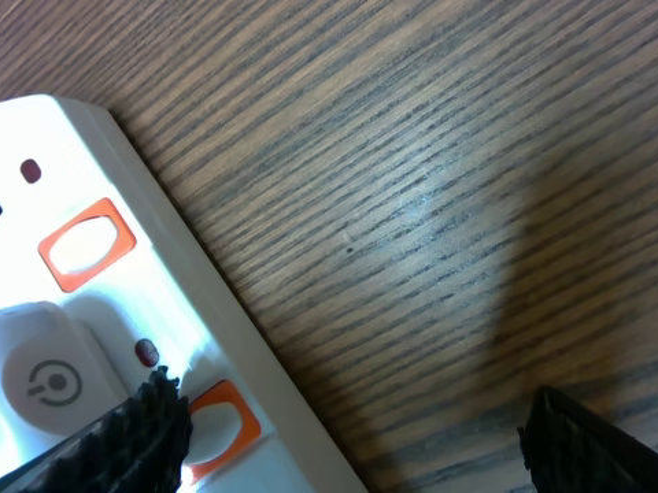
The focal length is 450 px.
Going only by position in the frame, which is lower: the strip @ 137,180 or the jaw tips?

the jaw tips

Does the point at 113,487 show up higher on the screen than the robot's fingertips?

no

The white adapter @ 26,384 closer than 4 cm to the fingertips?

no

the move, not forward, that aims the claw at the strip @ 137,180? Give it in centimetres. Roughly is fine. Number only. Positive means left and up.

6, 4

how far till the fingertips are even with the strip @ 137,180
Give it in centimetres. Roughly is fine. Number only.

4

